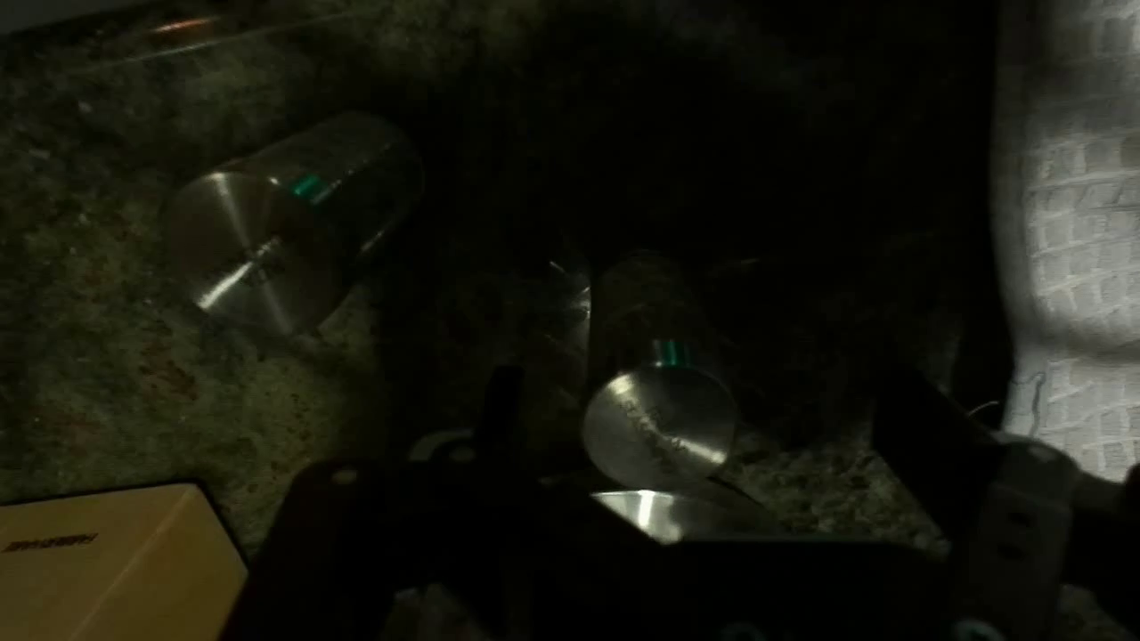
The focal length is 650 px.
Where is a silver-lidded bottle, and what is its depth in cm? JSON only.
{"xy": [279, 223], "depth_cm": 15.8}
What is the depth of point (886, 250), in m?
0.248
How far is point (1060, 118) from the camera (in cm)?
21.8
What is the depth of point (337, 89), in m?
0.233
